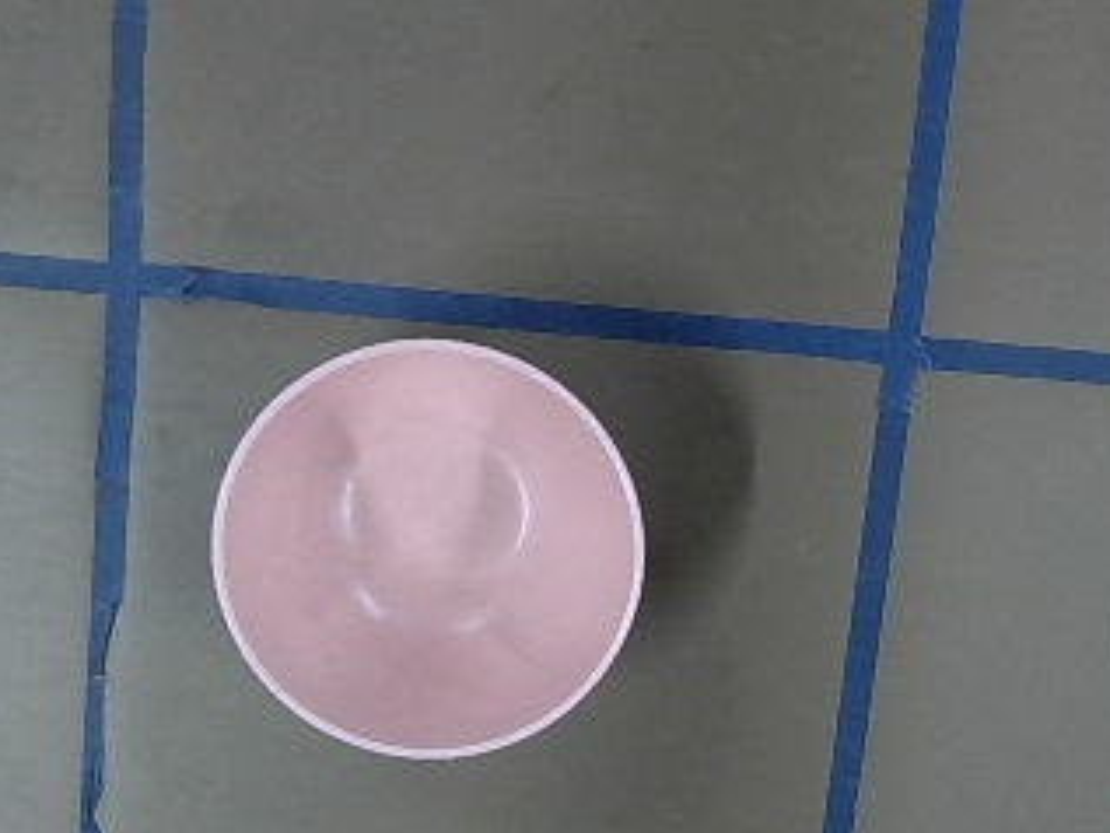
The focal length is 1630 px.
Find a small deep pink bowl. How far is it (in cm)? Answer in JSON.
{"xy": [425, 533], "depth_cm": 50.4}
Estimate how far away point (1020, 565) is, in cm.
51.2
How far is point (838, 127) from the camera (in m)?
0.486
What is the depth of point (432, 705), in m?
0.485
